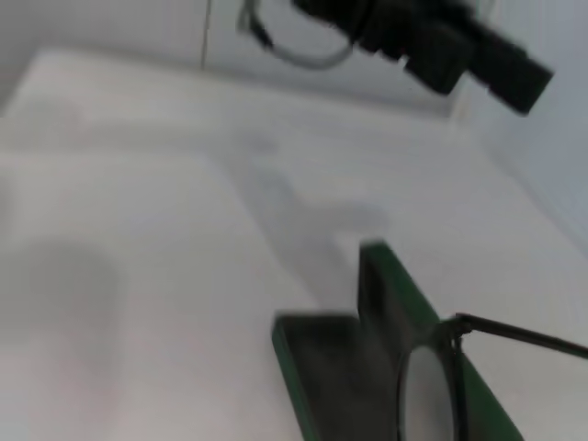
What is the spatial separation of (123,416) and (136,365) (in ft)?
0.118

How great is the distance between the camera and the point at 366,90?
0.739 m

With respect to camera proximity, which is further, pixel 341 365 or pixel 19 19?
pixel 19 19

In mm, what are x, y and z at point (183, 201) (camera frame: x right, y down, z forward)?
(-102, -18, 486)

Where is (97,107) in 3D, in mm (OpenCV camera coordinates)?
(-207, -117, 573)

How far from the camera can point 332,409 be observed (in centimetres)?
32.2

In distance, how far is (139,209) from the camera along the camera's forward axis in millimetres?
460

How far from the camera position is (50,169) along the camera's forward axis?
1.543 ft

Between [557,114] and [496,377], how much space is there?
34.2 cm

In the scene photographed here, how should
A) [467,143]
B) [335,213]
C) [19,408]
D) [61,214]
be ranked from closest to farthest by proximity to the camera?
[19,408], [61,214], [335,213], [467,143]

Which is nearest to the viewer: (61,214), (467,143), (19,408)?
(19,408)

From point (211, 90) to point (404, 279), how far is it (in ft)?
1.415

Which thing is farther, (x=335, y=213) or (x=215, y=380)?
(x=335, y=213)

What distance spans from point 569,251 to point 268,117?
1.186 feet

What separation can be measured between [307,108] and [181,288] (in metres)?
0.372

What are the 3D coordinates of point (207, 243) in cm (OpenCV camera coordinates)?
(-7.5, 1.7, 45.0)

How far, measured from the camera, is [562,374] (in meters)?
0.428

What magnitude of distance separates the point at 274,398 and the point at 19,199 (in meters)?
0.250

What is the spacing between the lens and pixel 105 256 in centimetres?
40.4

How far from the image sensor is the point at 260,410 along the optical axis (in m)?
0.334

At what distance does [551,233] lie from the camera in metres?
0.598

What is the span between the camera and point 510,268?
1.700 ft

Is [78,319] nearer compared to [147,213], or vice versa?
[78,319]
